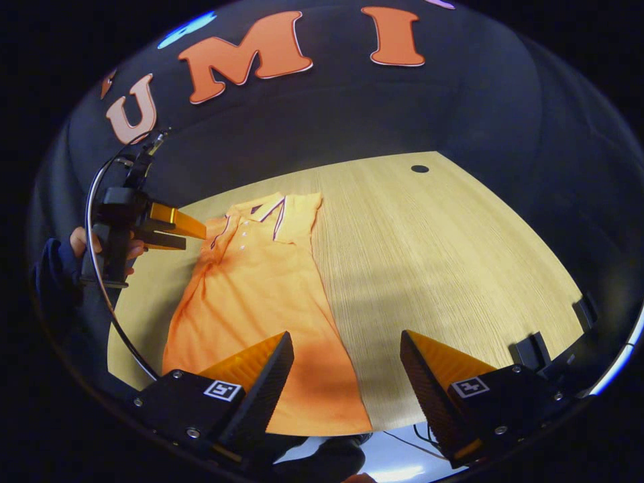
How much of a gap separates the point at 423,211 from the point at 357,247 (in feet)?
0.57

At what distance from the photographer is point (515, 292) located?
22.3 cm

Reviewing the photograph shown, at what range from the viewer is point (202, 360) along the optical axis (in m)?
0.25

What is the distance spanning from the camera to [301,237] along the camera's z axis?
408mm

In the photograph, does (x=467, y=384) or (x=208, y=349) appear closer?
(x=467, y=384)

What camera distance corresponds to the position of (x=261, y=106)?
0.47 m

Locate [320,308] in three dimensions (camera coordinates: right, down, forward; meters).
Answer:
(-0.004, 0.107, 0.292)

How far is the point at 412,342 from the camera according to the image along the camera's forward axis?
11.6 cm

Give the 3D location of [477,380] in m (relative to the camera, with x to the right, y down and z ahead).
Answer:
(0.064, 0.067, 0.054)

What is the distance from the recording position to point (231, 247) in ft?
1.44

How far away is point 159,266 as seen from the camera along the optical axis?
466 mm

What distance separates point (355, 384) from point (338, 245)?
0.26 meters

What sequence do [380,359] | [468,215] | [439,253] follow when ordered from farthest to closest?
1. [468,215]
2. [439,253]
3. [380,359]

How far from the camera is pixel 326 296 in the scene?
1.020ft

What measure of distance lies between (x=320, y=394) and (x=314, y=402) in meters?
0.01

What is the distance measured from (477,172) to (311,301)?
2.511 feet

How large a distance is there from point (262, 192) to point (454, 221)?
1.750ft

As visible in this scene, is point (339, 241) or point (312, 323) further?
point (339, 241)

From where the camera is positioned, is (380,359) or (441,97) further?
(441,97)

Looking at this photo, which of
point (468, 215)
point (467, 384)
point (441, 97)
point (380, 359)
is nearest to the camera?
point (467, 384)

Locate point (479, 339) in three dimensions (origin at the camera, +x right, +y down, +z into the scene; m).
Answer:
(0.202, 0.146, 0.198)

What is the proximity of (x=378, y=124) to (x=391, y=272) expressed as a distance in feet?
1.67

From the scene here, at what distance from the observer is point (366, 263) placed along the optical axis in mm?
342
